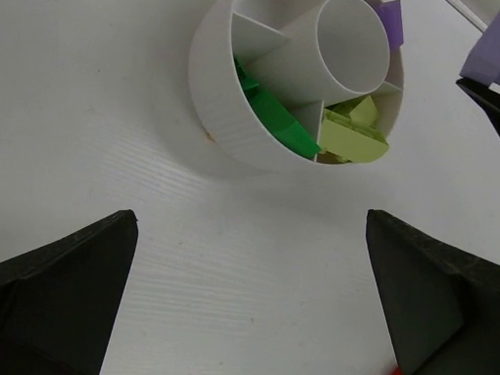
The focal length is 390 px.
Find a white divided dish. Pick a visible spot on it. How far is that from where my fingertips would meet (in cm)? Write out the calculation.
Where the fingertips would meet: at (248, 218), depth ≈ 14.9 cm
White divided dish: at (273, 8), depth ≈ 31.8 cm
Ahead = object depth − fingertip depth = 31.8 − 14.9 = 16.9 cm
Right of the fingertips ≈ 1.4 cm
Down from the fingertips ≈ -15.5 cm
Total distance = √(ahead² + right² + down²) = √(16.9² + 1.4² + (-15.5)²) = 23.0 cm
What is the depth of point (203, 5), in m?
0.31
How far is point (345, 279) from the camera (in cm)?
38.0
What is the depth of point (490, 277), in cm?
7.9
